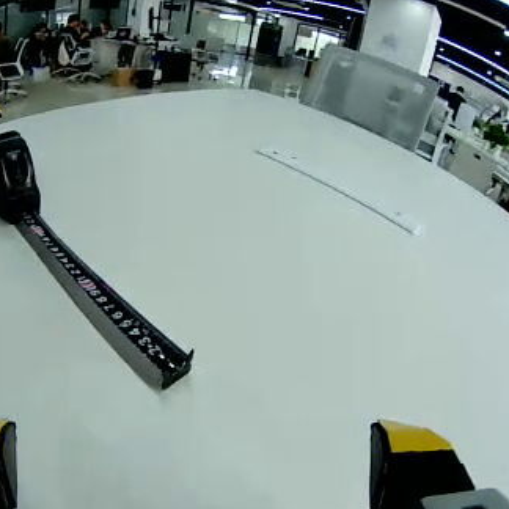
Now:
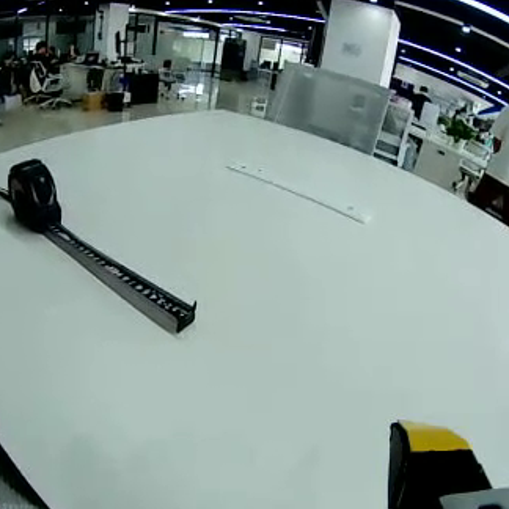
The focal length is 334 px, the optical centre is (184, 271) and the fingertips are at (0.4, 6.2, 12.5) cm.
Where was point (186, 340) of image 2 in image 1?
[173, 400]
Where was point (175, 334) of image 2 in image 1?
[160, 391]
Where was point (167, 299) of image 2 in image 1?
[154, 338]
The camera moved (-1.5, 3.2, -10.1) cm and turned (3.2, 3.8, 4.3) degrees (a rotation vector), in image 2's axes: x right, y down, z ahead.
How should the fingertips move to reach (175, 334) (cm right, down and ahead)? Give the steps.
Match in image 1: (160, 391)
Lens distortion: small
Without the rotation = (160, 391) rotated by (-3.2, -3.8, -4.3) degrees = (147, 416)
Disparity in y = 416 - 334 = 82 px
Pixels from centre = 416 - 271 = 145 px
Depth = (focal length * move down - pixels from centre * move ahead) / disparity = (334 * 3.2 - 145 * (-10.1)) / 82 = (1068.8 - (-1464.5)) / 82 = 2533.3 / 82 = 30.9 cm
Right of the camera = (x - centre x) * depth / focal length = (175 - 184) * 30.9 / 334 = -0.8 cm
Down from the camera = (y - centre y) * depth / focal length = (334 - 271) * 30.9 / 334 = 5.8 cm
From the fingertips = (right, down, depth) - fingertips = (-0.8, 5.8, 30.9) - (0.4, 6.2, 12.5) = (-1.2, -0.4, 18.4) cm
Between the fingers? no
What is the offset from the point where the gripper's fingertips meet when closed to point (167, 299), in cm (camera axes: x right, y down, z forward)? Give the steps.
Match in image 1: (154, 338)
Lens distortion: small
Without the rotation = (154, 338) rotated by (-3.2, -3.8, -4.3) degrees = (137, 361)
Disparity in y = 361 - 299 = 62 px
Pixels from centre = 361 - 271 = 90 px
Depth = (focal length * move down - pixels from centre * move ahead) / disparity = (334 * 3.2 - 90 * (-10.1)) / 62 = (1068.8 - (-909)) / 62 = 1977.8 / 62 = 31.9 cm
Right of the camera = (x - centre x) * depth / focal length = (167 - 184) * 31.9 / 334 = -1.6 cm
Down from the camera = (y - centre y) * depth / focal length = (299 - 271) * 31.9 / 334 = 2.7 cm
From the fingertips = (right, down, depth) - fingertips = (-1.6, 2.7, 31.9) - (0.4, 6.2, 12.5) = (-2.0, -3.5, 19.4) cm
Between the fingers? no
